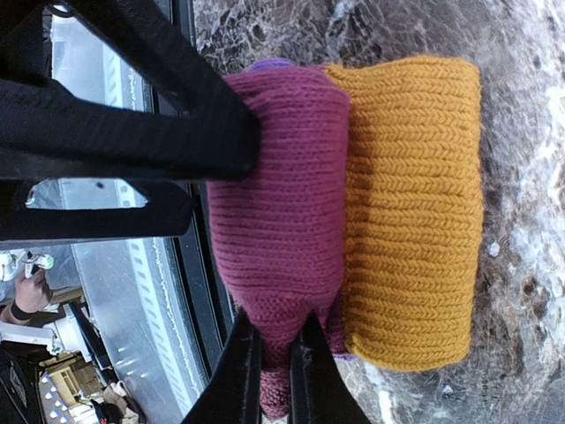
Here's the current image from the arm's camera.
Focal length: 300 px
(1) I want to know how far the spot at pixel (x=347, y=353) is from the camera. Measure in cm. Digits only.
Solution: 7.6
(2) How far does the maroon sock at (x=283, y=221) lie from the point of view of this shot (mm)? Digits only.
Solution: 62
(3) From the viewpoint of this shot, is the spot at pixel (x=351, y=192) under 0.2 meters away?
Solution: Yes
